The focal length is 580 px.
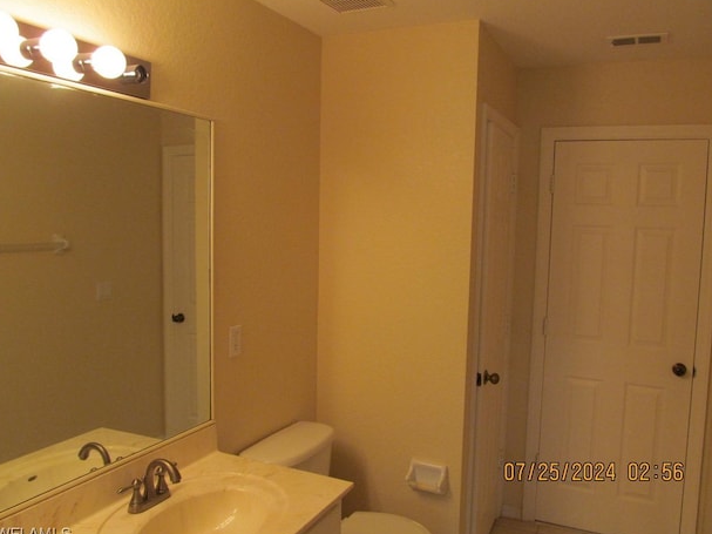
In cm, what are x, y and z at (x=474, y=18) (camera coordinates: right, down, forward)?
(45, -95, 223)

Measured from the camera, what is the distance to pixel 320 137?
2.56 meters

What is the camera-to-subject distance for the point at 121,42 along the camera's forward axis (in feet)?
5.19

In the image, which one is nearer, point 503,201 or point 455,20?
point 455,20

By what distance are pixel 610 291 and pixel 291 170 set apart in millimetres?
1715

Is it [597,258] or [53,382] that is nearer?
[53,382]

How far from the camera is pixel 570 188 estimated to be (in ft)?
9.73

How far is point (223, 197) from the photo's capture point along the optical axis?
6.55ft

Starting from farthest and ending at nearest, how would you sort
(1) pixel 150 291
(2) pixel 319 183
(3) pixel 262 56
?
1. (2) pixel 319 183
2. (3) pixel 262 56
3. (1) pixel 150 291

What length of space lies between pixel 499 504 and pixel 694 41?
2.44m

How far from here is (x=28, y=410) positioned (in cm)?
141

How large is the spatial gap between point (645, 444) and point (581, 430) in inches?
12.0

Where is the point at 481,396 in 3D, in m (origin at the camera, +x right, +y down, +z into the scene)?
(0.55, 0.57, 2.58)

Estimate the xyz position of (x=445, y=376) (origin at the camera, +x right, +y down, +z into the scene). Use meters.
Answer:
(0.37, 0.45, 2.40)

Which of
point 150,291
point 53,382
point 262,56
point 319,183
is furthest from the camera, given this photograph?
point 319,183

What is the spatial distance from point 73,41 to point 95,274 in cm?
58

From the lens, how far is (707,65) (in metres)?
2.70

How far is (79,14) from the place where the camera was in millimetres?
1455

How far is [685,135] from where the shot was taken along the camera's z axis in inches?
108

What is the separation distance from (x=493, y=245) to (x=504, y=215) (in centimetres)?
27

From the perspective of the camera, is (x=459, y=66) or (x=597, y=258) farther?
(x=597, y=258)

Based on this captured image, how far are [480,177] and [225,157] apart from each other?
3.37 feet

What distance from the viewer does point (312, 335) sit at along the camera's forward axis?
2.61 metres
